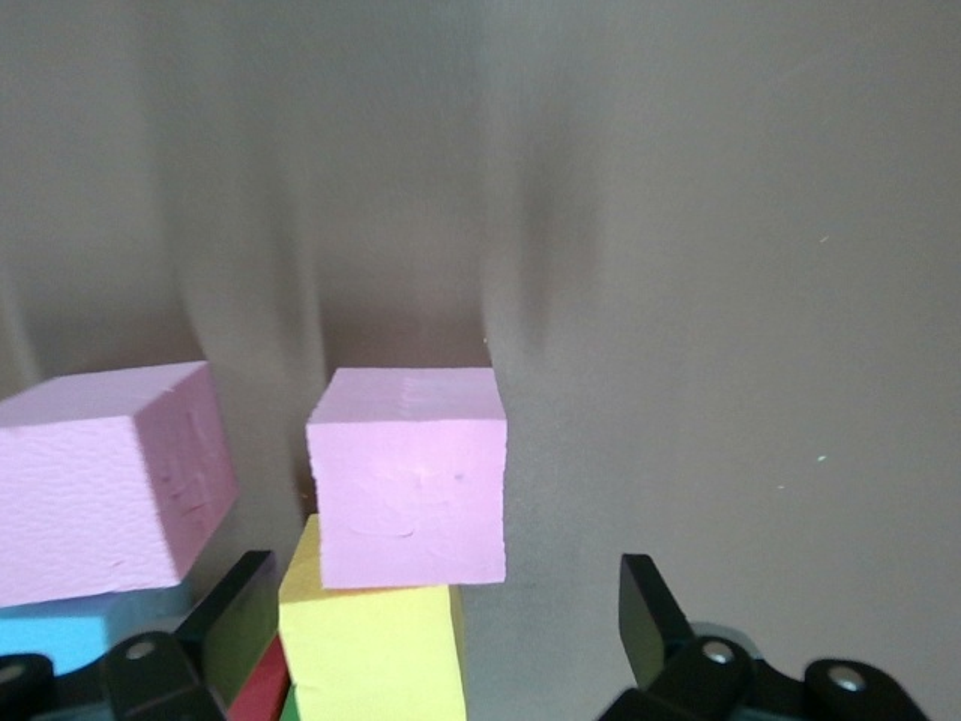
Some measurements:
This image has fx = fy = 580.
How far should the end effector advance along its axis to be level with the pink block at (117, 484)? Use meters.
0.015 meters
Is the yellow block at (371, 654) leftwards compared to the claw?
yep
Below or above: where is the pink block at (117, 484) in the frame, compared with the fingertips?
above
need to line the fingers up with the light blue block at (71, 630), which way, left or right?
left
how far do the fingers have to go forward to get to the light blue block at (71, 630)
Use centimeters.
2.4 centimeters
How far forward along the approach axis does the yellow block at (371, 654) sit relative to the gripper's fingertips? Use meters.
0.021 meters
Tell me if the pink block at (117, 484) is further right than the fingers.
nope
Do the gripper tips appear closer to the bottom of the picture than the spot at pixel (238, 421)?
yep
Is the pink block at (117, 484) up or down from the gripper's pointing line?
up
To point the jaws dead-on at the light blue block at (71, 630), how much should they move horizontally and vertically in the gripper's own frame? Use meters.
left by 0.127 meters, then down by 0.027 meters
